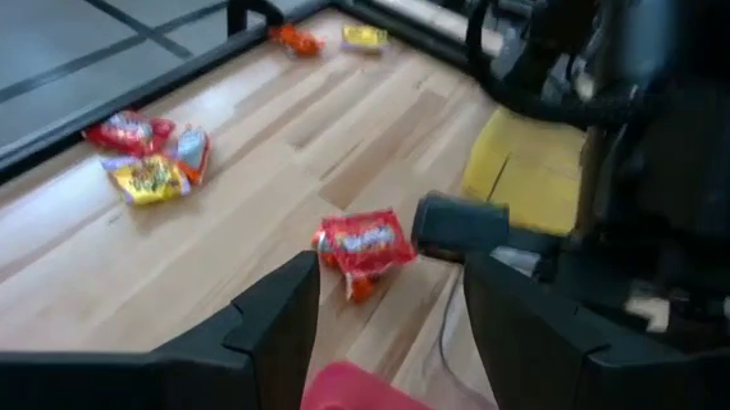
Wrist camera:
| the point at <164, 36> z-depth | 7.0 feet |
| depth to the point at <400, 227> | 1.4 feet |
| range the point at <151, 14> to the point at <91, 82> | 2.2 feet |
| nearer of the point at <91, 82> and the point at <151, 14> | the point at <91, 82> |
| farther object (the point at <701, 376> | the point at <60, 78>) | the point at <60, 78> |
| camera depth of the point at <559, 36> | 1.9 feet |
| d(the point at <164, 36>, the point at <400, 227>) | 7.2 feet |
